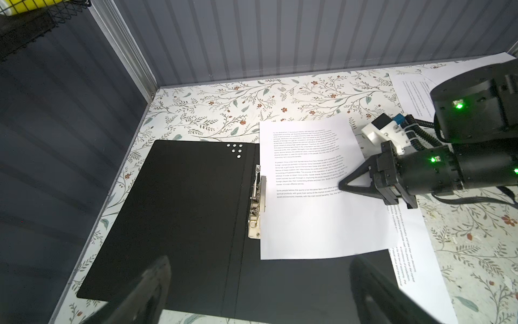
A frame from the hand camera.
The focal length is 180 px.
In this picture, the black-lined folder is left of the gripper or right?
Left

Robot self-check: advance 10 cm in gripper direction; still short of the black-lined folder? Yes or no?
Yes

